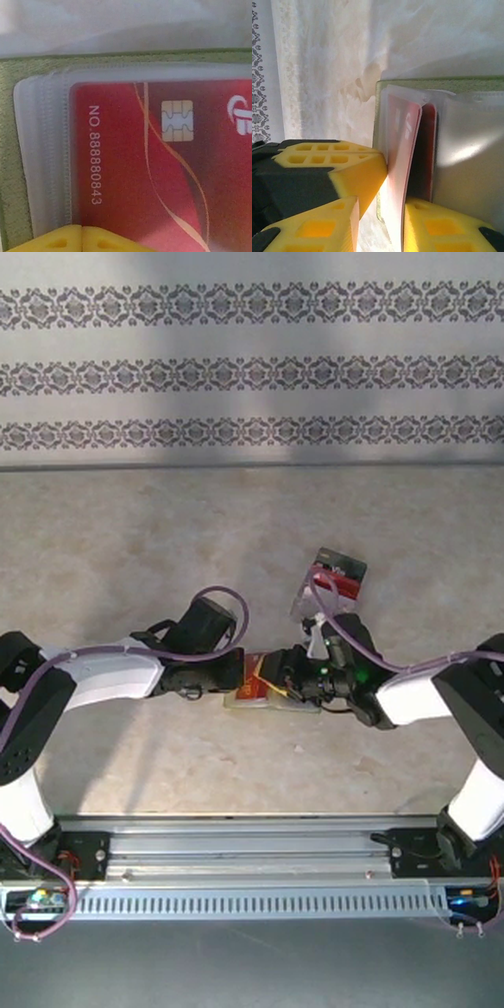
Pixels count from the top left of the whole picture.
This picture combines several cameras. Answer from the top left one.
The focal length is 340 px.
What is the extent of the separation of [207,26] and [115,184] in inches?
2.65

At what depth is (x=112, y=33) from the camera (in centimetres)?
10.2

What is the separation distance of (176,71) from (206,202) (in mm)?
36

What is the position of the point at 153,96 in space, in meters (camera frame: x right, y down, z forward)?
(0.007, -0.008, 0.089)

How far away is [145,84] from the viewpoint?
8.8 cm

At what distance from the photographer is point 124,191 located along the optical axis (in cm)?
8.9

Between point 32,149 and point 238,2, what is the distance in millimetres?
93

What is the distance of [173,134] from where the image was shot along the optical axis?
91 mm

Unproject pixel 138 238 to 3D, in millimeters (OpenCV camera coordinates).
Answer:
(3, 29, 91)

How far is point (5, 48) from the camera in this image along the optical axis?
0.279 ft

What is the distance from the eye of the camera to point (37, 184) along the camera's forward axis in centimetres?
8.6

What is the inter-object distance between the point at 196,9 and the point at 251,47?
30 millimetres

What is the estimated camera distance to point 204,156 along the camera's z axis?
94 mm

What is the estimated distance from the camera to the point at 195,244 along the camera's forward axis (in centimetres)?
9.5
